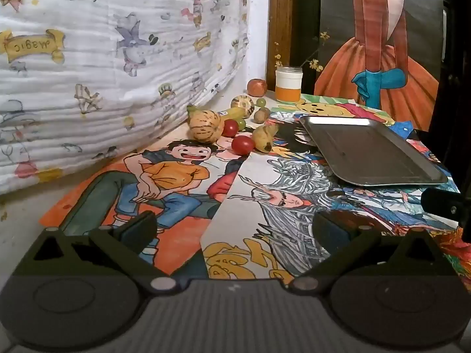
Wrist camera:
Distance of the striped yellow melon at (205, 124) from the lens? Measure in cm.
36.5 centimeters.
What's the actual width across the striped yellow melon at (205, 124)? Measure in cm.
5.4 centimeters.
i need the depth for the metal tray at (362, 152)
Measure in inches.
15.2 inches.
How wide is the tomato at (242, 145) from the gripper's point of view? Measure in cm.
3.1 centimeters.
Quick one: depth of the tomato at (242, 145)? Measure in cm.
34.9 centimeters.
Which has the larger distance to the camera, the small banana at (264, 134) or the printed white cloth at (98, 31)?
The small banana.
